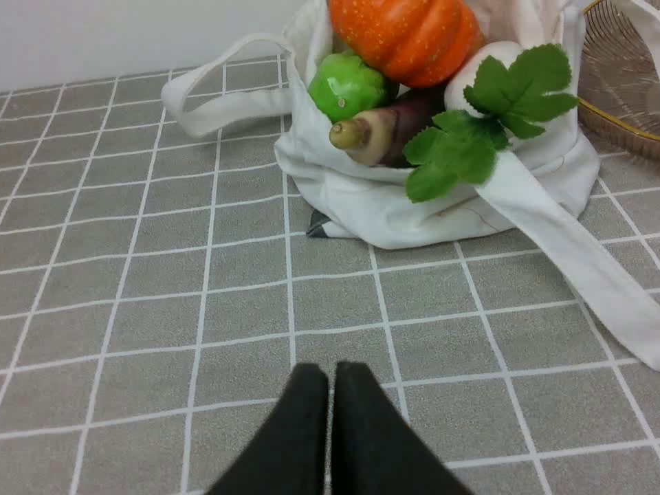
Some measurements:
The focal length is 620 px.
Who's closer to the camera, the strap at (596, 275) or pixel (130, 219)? strap at (596, 275)
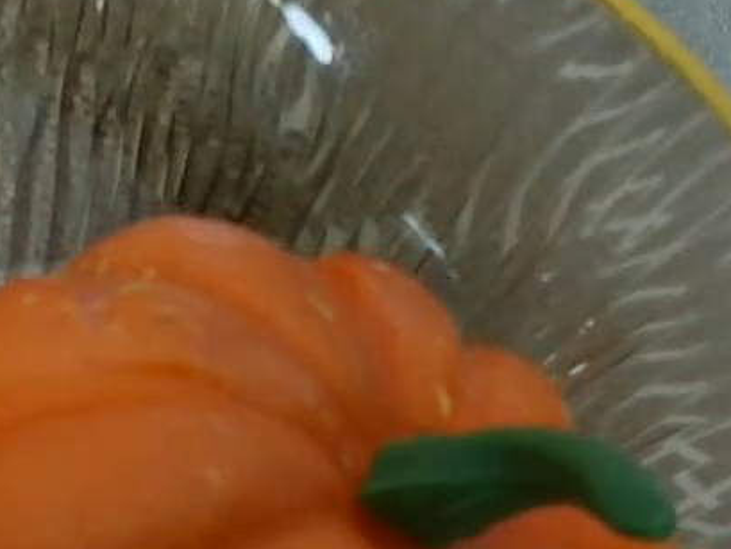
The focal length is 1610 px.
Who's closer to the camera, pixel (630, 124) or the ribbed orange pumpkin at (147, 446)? ribbed orange pumpkin at (147, 446)
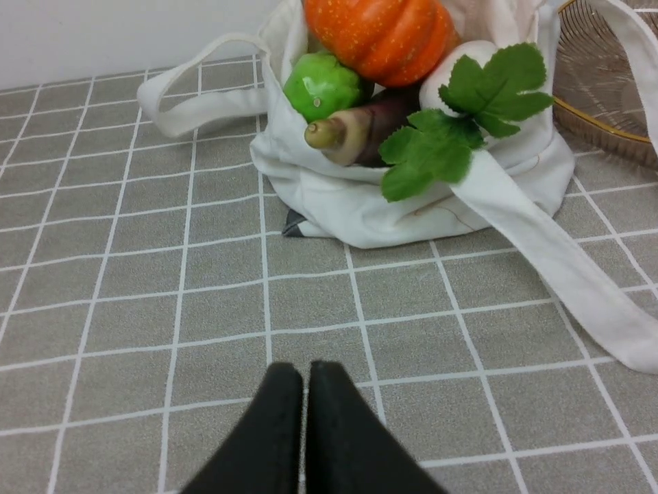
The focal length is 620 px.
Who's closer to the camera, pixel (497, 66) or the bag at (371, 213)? pixel (497, 66)
